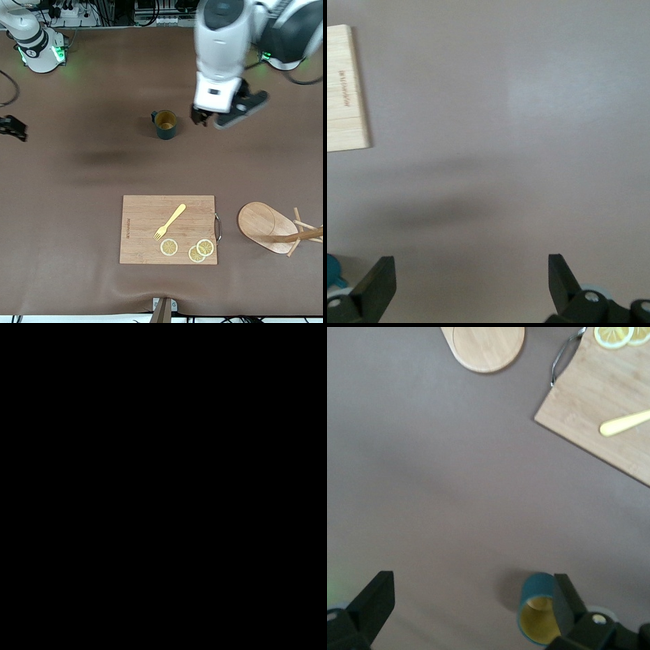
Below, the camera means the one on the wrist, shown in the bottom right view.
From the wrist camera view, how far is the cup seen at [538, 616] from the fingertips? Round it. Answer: 36 cm
